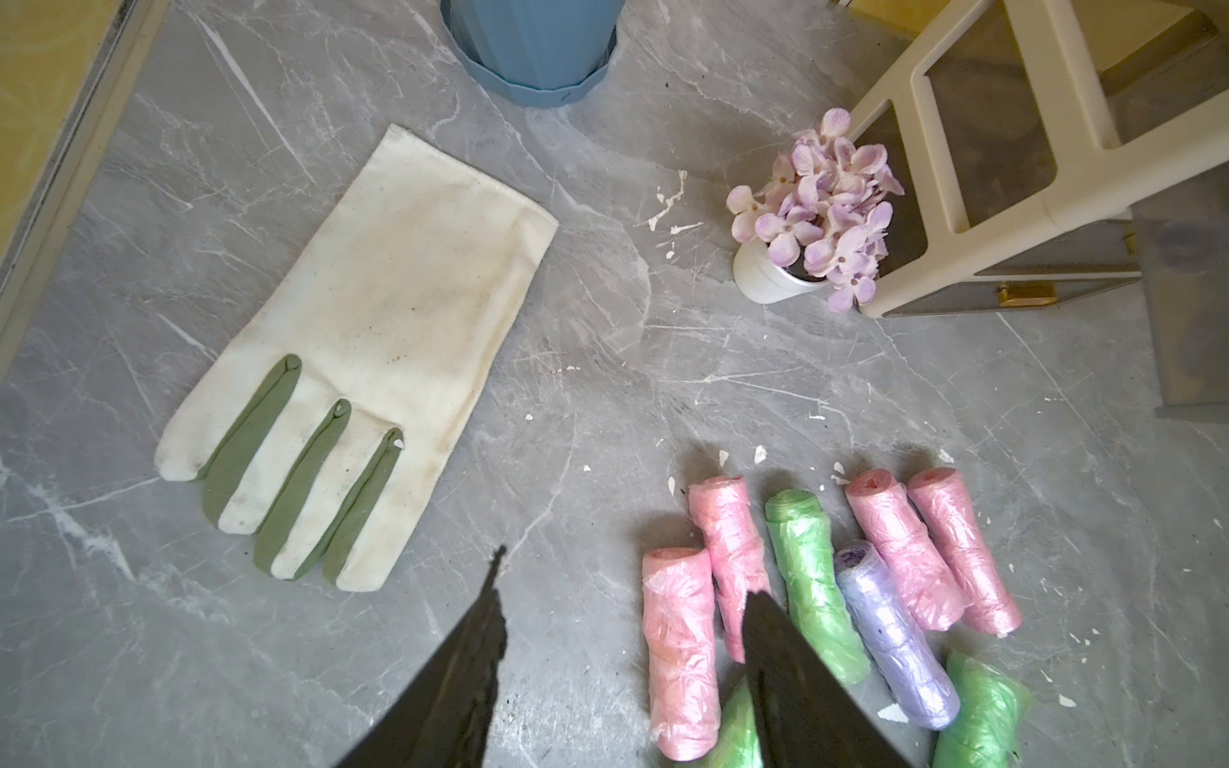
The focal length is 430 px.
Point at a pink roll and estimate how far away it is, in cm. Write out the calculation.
Location: (680, 644)
Endpoints: (649, 656), (715, 652)
Apparent span = √((715 - 649)² + (656 - 652)²) = 66 px
Physical span ≈ 3.9 cm
Distance = focal length × physical span / apparent span = 430 × 3.9 / 66 = 25.4 cm
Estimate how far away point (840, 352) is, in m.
0.35
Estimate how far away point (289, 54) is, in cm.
29.7
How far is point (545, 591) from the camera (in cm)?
26.6
